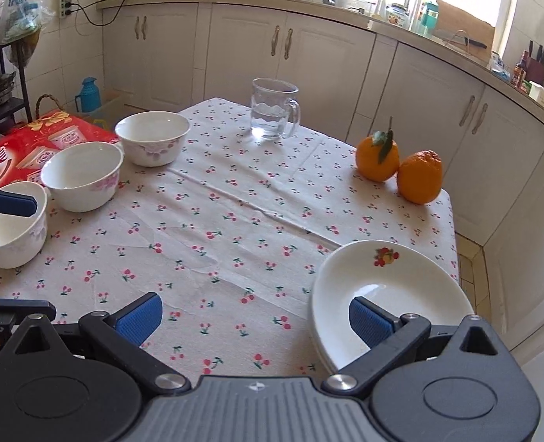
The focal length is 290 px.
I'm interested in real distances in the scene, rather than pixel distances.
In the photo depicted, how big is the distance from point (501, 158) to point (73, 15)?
2.249m

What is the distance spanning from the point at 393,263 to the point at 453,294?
0.078 m

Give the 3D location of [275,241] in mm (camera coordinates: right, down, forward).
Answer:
(4, 23, 326)

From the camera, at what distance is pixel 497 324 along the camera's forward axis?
77.4 cm

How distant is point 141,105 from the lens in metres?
1.559

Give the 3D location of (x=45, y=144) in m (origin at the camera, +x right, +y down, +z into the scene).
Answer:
(-0.449, -0.158, 0.438)

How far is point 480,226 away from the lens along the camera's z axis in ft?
3.616

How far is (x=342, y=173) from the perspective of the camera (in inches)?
18.44

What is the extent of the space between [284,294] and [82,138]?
1.604 ft

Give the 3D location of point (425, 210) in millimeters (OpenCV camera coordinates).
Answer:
(260, -19, 443)

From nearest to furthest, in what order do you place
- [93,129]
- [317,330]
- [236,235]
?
[317,330] → [236,235] → [93,129]

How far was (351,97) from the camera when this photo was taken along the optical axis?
3.546ft

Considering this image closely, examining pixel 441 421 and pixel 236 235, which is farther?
pixel 236 235

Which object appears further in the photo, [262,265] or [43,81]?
[43,81]

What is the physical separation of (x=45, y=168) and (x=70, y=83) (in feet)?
5.251

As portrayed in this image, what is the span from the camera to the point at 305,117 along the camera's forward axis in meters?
1.221

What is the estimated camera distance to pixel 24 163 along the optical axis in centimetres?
38.9

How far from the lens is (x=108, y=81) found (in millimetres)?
1548

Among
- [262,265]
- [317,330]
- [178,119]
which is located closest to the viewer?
[317,330]

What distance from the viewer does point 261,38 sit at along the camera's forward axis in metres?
1.072

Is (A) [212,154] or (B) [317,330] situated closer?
(B) [317,330]

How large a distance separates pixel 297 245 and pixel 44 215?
278 mm

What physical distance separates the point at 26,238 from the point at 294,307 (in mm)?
270
